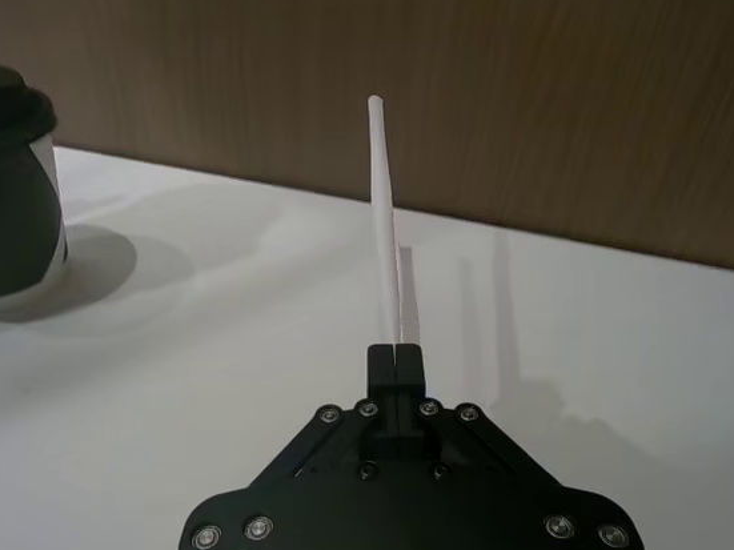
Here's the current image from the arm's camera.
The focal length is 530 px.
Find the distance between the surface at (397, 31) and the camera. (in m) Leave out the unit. 0.323
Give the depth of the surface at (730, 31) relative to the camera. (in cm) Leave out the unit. 28.7
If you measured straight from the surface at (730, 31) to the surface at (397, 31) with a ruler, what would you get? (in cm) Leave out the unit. 18.4
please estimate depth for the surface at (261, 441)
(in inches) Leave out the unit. 8.7
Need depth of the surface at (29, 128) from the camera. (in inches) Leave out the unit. 9.1
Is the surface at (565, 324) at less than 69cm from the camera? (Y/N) Y.
